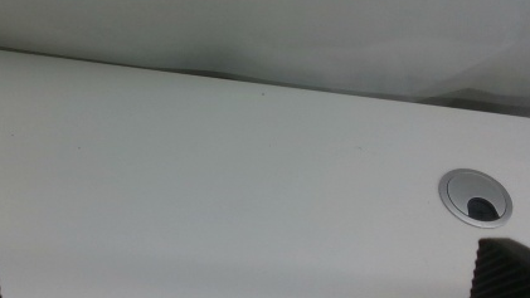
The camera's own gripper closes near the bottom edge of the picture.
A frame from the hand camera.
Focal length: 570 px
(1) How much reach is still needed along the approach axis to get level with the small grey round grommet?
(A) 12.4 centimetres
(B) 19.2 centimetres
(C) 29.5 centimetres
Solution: (C) 29.5 centimetres
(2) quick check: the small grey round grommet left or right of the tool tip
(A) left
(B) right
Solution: (B) right
